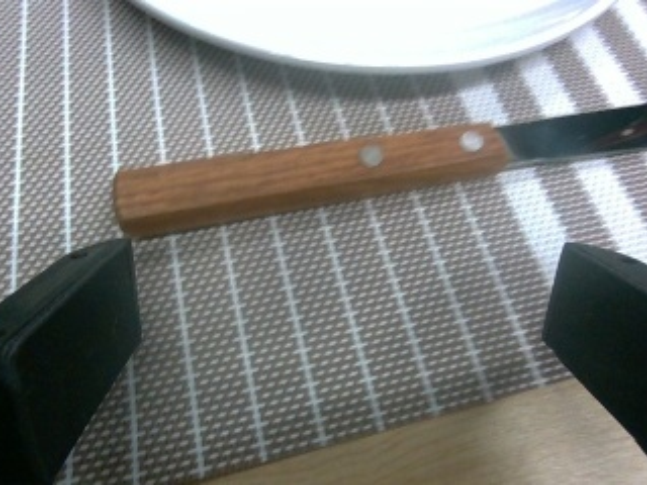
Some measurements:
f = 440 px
Prompt: Point to the striped placemat. (Use 'unknown' if it's out of view.)
Response: 278,324

Prompt: What depth would a depth sensor at the camera report for the surface at 593,306? Report lengths in millimetres. Roughly is fine.
Response: It's 80 mm away.

Prompt: Need the closer of the white plate near 379,31 and the surface at 455,229 to the camera. (Use 'unknown' if it's out of view.)
Response: The surface at 455,229 is closer.

Prompt: Calculate the distance from the surface at 322,93 to the surface at 243,249. Report lengths in millimetres. Roughly is fine.
Response: I get 54 mm.

